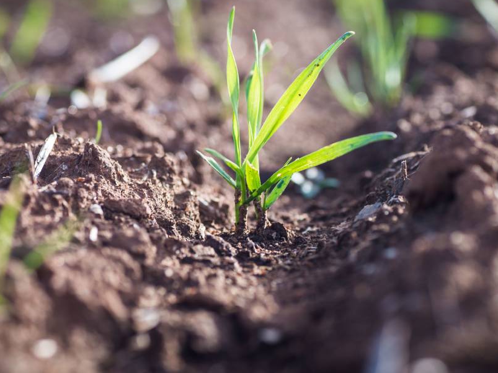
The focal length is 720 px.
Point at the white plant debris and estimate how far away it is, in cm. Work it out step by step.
Location: (43, 156)
Edges: (33, 180), (54, 132)
Size in the image = sqrt((54 - 33)^2 + (180 - 132)^2) = 52 px
Physical size: about 2.1 cm
Distance from the camera = focal length * physical size / size in the image = 720 * 2.1 / 52 = 29.1 cm
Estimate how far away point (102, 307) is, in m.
0.232
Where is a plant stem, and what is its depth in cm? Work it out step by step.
Location: (240, 213)
Edges: (237, 188), (240, 235)
Size in the image = sqrt((240 - 237)^2 + (235 - 188)^2) = 47 px
Physical size: about 1.9 cm
Distance from the camera = focal length * physical size / size in the image = 720 * 1.9 / 47 = 29.1 cm
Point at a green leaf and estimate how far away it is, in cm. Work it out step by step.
Location: (233, 87)
Edges: (232, 7), (237, 165)
Size in the image = sqrt((237 - 232)^2 + (165 - 7)^2) = 158 px
Physical size: about 6.0 cm
Distance from the camera = focal length * physical size / size in the image = 720 * 6.0 / 158 = 27.3 cm
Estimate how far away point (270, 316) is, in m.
0.240
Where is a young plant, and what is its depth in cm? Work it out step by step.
Location: (266, 129)
Edges: (242, 232), (345, 33)
Size in the image = sqrt((345 - 242)^2 + (232 - 33)^2) = 224 px
Physical size: about 8.5 cm
Distance from the camera = focal length * physical size / size in the image = 720 * 8.5 / 224 = 27.3 cm
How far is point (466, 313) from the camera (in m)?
0.208
